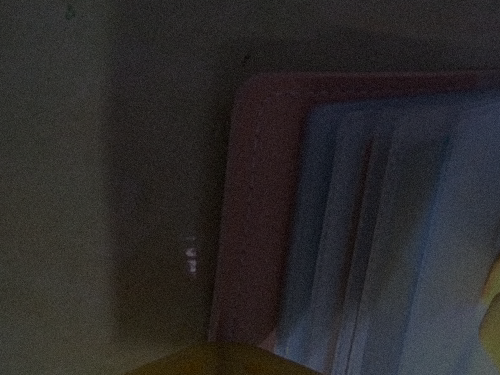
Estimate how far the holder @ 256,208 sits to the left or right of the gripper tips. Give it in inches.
Right: 0.2 inches
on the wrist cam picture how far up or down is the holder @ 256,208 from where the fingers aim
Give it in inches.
Up: 1.1 inches
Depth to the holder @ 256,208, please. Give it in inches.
3.4 inches
